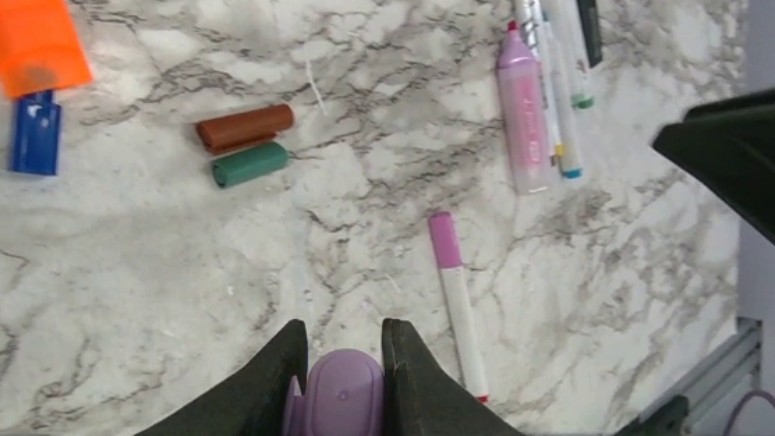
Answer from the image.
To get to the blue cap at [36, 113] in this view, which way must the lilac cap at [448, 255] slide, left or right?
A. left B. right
A
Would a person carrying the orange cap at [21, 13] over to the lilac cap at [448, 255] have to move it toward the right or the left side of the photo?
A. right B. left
A
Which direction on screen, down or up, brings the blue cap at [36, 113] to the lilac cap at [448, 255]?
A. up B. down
B
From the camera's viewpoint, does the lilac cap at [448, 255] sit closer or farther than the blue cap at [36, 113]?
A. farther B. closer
A
